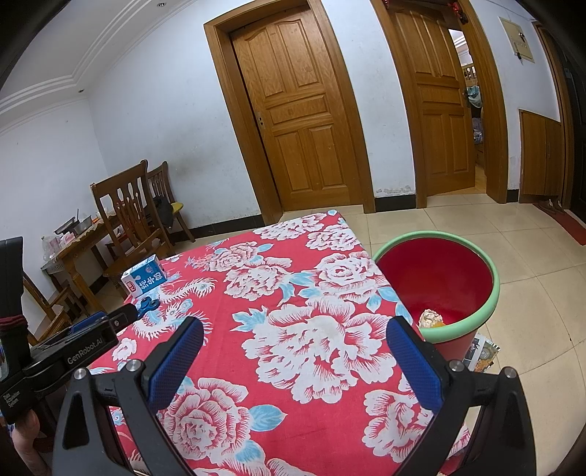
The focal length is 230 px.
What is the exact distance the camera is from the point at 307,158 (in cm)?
188.0

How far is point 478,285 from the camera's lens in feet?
1.024

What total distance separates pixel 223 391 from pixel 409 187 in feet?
5.994

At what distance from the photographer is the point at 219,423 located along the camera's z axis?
0.180 meters

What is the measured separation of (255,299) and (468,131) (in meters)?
2.432

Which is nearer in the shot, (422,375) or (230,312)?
(422,375)

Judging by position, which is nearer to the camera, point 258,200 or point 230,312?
point 230,312

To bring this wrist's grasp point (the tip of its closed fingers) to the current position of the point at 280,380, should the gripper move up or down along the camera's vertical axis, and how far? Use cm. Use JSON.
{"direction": "down", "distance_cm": 10.0}

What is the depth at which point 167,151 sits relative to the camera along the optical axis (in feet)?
5.965

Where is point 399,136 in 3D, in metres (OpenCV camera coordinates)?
(0.781, -0.877, 1.368)

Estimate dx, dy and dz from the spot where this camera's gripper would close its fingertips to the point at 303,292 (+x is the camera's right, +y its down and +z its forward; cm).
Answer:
(1.4, 1.9, 20.3)

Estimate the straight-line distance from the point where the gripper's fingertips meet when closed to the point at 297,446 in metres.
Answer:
0.137

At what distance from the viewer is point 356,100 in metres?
1.294

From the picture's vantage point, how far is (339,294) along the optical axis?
0.307 metres

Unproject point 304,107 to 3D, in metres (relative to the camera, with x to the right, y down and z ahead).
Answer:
(0.089, -1.249, 1.609)

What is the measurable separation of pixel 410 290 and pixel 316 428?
0.404m

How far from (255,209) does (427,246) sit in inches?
69.95

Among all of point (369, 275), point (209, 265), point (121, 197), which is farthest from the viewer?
point (121, 197)

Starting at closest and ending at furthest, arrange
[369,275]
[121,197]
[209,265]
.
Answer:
1. [369,275]
2. [209,265]
3. [121,197]

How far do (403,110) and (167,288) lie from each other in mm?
1755

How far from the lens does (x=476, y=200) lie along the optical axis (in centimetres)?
148.7

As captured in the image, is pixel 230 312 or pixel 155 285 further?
pixel 155 285

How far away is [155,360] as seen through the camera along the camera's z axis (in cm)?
7.0

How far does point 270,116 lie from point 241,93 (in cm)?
34.6

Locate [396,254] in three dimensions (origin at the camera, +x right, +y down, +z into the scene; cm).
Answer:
(20.9, -0.1, 42.2)

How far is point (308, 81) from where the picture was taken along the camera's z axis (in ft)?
4.777

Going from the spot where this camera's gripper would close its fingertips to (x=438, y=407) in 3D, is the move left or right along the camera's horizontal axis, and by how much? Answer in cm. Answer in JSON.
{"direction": "right", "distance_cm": 4.7}
